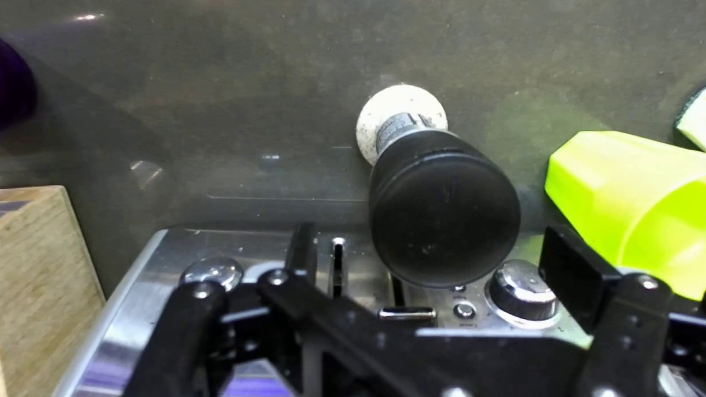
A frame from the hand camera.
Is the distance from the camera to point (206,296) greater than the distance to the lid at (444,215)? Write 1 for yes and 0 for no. 0
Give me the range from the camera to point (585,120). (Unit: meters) 0.29 m.
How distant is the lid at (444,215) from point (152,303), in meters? 0.16 m.
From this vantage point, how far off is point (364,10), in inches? 10 in.
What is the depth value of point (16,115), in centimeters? 27 cm.
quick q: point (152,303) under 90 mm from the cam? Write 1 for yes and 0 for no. 0
